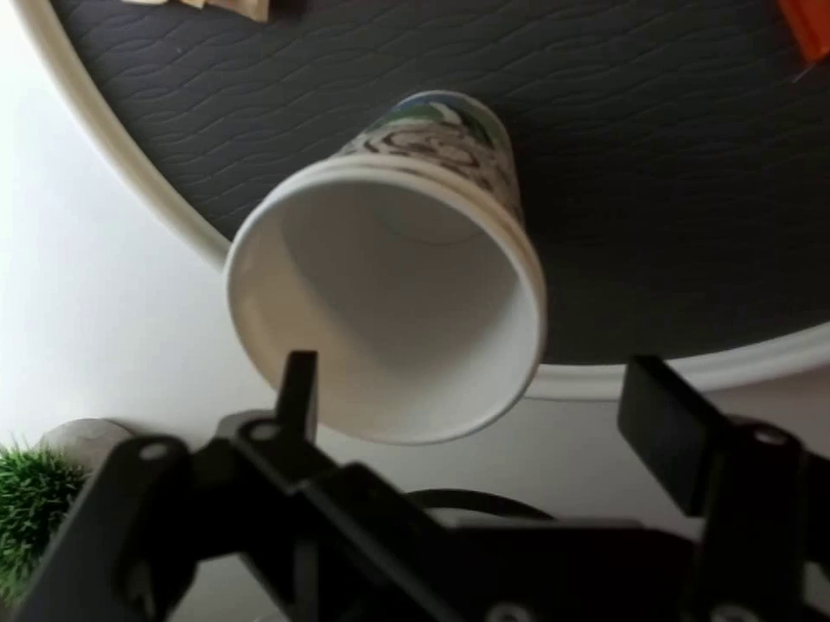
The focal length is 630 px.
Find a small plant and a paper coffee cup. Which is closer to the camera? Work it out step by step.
Small plant: at (21, 493), depth ≈ 40.3 cm
Paper coffee cup: at (382, 273), depth ≈ 24.6 cm
Compare the depths: 24.6 < 40.3
Closer to the camera: paper coffee cup
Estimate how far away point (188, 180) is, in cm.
30.6
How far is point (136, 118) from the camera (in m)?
0.294
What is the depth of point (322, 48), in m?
0.256
